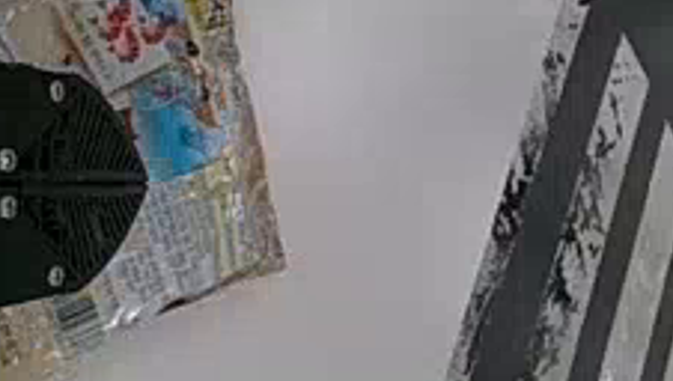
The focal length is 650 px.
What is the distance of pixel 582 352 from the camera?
2.63m

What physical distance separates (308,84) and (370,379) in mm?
220

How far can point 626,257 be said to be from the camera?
9.527ft

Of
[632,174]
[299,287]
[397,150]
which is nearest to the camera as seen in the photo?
[299,287]

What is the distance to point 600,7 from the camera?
2.45 meters

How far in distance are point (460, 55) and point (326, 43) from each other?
0.495ft

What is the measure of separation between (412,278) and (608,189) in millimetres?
2433

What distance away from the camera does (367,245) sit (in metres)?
0.46

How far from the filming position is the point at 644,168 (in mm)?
2944

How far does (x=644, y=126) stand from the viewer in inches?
113.99

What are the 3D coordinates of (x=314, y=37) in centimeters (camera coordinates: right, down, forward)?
(-1.4, -9.5, 40.1)

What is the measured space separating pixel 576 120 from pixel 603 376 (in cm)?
118.8

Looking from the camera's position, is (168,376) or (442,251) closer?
(168,376)

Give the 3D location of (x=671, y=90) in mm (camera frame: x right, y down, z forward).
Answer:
(1624, -485, 3113)

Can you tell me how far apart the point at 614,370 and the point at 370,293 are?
2.86 m

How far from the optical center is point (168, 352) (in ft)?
1.15

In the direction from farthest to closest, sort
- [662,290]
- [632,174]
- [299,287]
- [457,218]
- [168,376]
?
[662,290]
[632,174]
[457,218]
[299,287]
[168,376]

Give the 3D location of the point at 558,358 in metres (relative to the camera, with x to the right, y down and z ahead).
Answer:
(0.849, 0.645, 2.482)

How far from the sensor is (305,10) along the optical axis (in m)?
0.39

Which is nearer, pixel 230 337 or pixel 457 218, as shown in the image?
pixel 230 337

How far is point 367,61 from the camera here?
439 mm

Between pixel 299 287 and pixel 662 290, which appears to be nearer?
pixel 299 287
